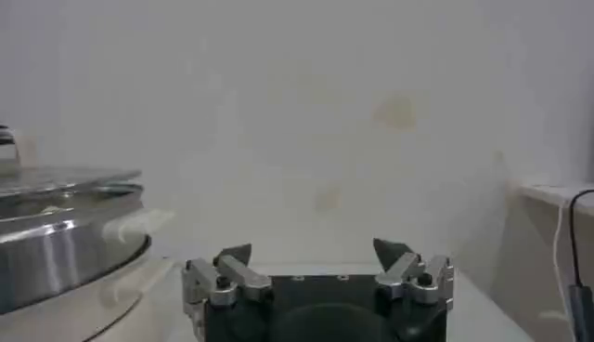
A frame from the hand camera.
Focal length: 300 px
viewer distance to the steamer near column 66, row 251: 10.5 inches.
pixel column 86, row 208 observed depth: 11.2 inches.
pixel column 306, row 203 range from camera: 26.2 inches.
pixel column 188, row 54 minus pixel column 131, row 236 depth: 12.6 inches.
